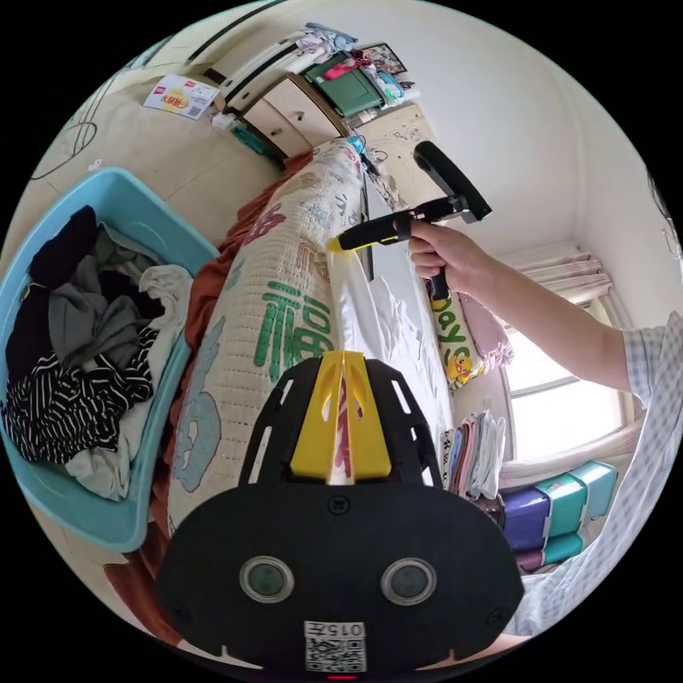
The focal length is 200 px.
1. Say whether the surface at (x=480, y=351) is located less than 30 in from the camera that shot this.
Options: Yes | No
No
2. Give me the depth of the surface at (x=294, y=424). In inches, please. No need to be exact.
3 in.
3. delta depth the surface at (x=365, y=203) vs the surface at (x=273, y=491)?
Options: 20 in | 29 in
20 in
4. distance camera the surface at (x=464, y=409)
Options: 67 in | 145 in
67 in
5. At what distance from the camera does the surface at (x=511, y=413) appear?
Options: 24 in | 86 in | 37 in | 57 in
57 in
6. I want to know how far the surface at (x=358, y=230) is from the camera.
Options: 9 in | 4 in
9 in
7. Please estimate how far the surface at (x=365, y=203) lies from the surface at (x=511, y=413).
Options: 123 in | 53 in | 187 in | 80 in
80 in
